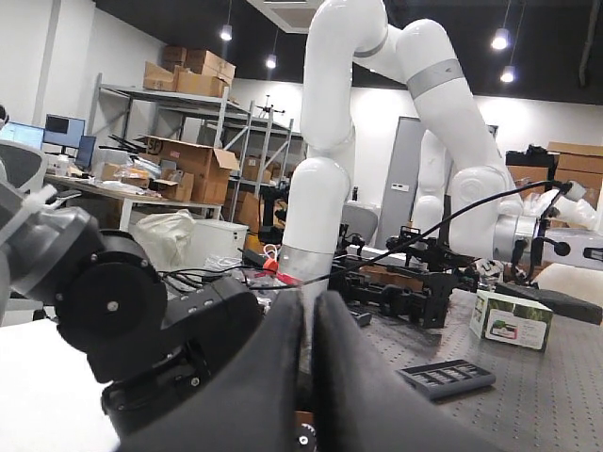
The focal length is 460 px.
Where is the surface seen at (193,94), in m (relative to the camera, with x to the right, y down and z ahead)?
(-1.067, -1.031, 4.305)

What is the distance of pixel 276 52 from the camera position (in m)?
5.527

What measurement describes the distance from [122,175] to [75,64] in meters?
2.026

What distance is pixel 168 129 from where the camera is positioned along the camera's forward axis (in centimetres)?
557.2

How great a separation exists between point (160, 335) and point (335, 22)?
545 mm

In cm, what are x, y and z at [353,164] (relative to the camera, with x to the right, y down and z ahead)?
(8.7, -7.5, 85.7)

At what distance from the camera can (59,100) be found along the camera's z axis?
4.506 m

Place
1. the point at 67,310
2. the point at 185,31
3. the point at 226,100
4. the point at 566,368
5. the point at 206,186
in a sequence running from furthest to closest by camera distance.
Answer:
the point at 185,31, the point at 226,100, the point at 206,186, the point at 566,368, the point at 67,310

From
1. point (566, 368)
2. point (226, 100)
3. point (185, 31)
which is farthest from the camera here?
point (185, 31)

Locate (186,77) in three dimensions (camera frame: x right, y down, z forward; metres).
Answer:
(-1.150, -1.203, 4.358)

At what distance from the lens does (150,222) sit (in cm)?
319.9

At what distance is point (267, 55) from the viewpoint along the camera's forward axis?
18.273 ft

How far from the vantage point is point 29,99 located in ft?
14.127

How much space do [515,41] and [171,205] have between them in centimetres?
349.7

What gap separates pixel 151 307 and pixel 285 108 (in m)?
5.357

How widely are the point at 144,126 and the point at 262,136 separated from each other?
1365 mm

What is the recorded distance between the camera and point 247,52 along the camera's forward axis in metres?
5.613

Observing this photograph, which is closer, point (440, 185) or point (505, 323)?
point (505, 323)

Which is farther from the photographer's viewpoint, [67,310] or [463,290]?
[463,290]

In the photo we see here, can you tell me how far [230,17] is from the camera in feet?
17.545

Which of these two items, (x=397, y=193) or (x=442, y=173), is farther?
(x=397, y=193)

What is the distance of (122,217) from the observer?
3216 millimetres

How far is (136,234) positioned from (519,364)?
2767mm
